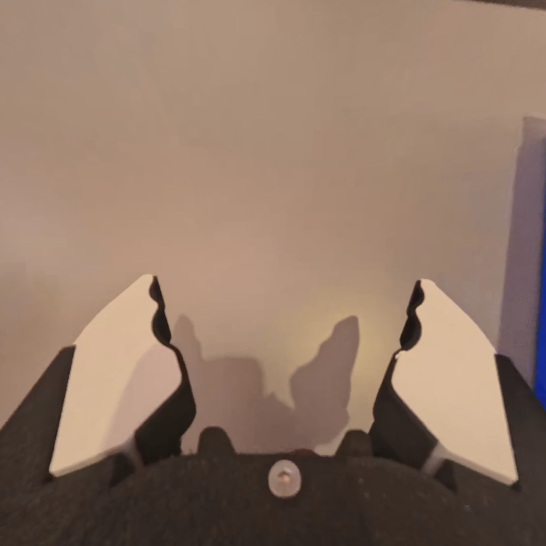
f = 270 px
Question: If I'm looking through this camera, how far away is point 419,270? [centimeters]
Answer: 22

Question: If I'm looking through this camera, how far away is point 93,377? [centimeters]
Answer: 7

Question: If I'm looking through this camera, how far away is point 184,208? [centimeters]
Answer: 25

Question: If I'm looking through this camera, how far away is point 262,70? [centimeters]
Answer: 30

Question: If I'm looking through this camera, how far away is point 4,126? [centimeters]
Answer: 30

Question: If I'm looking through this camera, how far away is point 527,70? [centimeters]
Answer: 27

